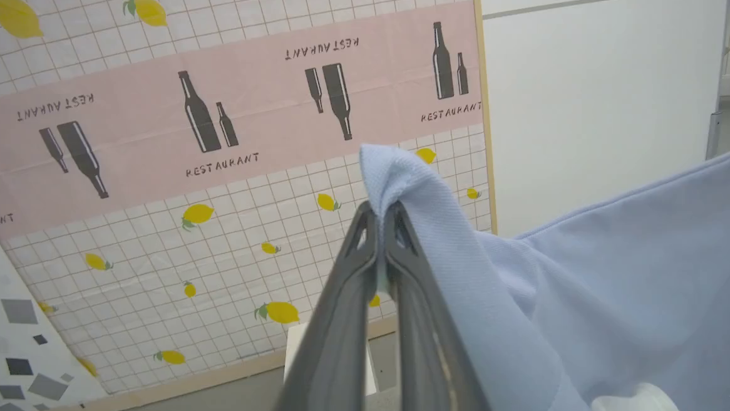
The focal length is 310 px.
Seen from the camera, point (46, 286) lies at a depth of 29.3 in.
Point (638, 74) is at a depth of 41.5 in.
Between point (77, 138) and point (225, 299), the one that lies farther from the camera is point (225, 299).
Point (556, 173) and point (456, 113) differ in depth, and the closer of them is point (456, 113).
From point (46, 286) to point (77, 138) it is 15.9 in.
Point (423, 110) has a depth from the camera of 30.4 in.
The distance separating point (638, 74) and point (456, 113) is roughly 33.7 in.
